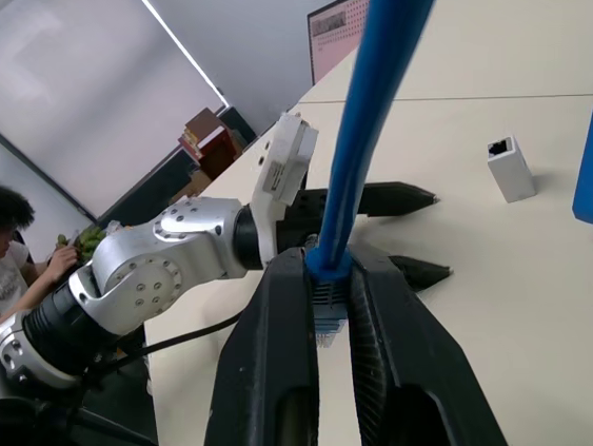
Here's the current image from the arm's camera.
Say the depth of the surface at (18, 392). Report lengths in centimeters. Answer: 26.3 centimeters.
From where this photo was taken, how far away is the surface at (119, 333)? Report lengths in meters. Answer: 0.280 meters.
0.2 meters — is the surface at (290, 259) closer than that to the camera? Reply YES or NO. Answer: YES.
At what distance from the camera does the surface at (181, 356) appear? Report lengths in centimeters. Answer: 34.7 centimeters.
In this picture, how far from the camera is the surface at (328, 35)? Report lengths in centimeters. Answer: 104.5 centimeters.
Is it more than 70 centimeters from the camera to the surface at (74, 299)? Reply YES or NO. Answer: NO.
